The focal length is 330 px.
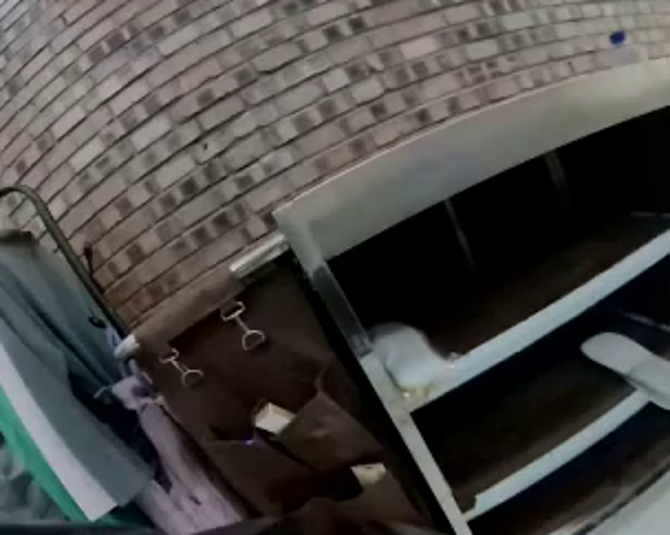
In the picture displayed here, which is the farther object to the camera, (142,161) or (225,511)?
(142,161)

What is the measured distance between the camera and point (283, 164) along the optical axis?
0.90 metres

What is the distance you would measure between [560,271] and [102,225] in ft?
3.71

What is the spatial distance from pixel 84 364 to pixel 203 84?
753 millimetres

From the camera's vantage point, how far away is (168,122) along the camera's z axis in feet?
2.81

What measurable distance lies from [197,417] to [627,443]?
1.12 metres

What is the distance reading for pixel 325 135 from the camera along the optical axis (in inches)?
35.78

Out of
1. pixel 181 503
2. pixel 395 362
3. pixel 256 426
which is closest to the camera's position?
pixel 256 426

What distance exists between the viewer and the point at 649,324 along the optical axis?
687 mm

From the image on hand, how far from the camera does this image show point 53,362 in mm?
486

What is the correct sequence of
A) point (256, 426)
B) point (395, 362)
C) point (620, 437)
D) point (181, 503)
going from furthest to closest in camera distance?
point (620, 437) > point (181, 503) > point (395, 362) > point (256, 426)

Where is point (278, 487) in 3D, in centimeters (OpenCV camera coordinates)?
(-9.3, 34.6, 44.8)

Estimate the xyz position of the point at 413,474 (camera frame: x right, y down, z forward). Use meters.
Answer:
(0.135, 0.343, 0.476)

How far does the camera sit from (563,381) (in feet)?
2.23

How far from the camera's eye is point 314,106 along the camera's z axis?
897mm

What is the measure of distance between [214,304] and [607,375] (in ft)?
2.77

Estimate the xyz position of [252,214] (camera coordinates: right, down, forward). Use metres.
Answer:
(-0.221, -0.147, 0.909)

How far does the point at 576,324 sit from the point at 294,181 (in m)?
0.90

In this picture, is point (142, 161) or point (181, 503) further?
point (142, 161)

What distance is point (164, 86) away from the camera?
0.84 metres

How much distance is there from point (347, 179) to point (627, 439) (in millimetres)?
1055

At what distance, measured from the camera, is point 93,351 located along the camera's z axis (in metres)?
0.62

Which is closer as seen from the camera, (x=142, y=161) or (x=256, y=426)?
(x=256, y=426)
